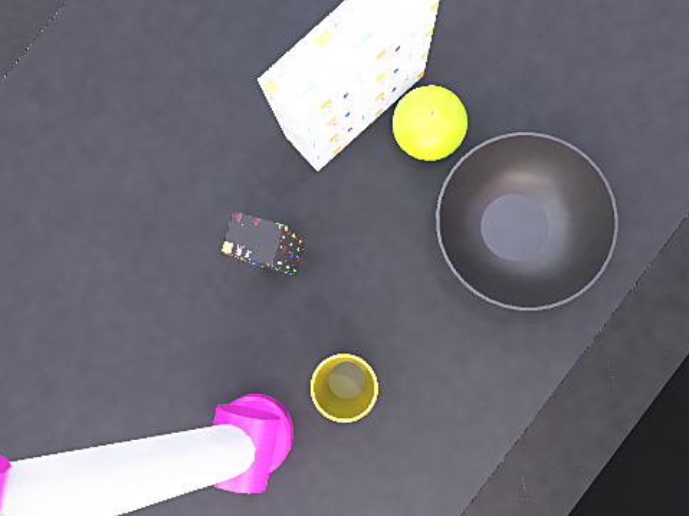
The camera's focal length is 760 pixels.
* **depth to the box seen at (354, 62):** 63.9 centimeters.
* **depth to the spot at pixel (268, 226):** 65.7 centimeters.
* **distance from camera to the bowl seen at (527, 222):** 84.3 centimeters.
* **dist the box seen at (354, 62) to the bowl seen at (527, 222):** 30.8 centimeters.
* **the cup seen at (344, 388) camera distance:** 83.8 centimeters.
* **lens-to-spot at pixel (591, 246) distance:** 80.6 centimeters.
